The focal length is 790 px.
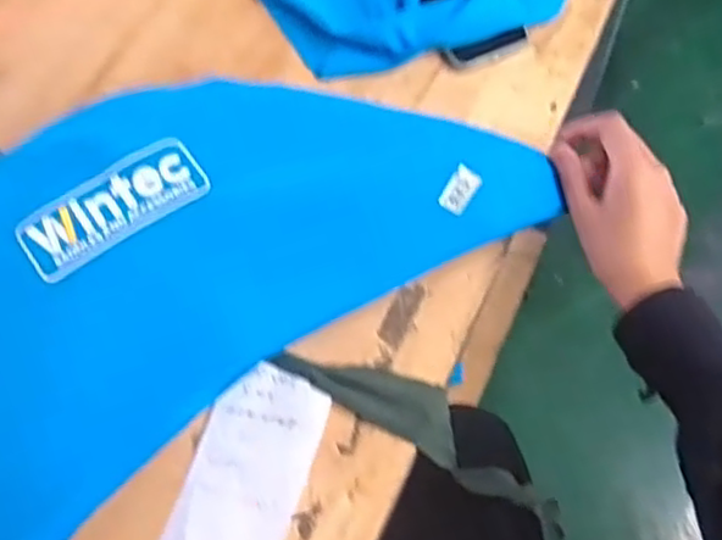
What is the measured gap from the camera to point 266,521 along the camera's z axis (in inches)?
19.92

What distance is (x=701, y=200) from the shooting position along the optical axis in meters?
1.607

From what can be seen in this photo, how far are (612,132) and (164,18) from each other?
404mm

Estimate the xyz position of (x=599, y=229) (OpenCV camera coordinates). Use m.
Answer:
(0.161, -0.026, 0.531)

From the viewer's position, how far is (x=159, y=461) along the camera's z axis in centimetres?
52.7

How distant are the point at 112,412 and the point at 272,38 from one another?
35.6cm

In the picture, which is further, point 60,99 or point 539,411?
point 539,411

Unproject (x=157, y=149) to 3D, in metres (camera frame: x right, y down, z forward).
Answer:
(-0.141, -0.082, 0.553)

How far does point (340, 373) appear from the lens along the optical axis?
0.541 m

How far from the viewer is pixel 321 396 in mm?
540

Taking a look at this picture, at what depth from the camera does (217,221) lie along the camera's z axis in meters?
0.560

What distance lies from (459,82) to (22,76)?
0.371 metres

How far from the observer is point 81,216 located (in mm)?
530

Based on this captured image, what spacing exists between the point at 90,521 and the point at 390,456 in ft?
0.662

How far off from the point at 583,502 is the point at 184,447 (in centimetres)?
99.4

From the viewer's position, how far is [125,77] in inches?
26.91

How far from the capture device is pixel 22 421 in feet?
1.654

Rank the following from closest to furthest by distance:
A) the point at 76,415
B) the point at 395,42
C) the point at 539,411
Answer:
the point at 76,415 → the point at 395,42 → the point at 539,411

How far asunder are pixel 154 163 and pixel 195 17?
0.225m

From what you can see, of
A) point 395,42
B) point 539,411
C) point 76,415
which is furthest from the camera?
point 539,411

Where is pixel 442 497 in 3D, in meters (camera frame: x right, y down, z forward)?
(0.060, 0.169, 0.569)

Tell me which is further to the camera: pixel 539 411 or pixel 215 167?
pixel 539 411

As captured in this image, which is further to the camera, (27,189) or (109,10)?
(109,10)
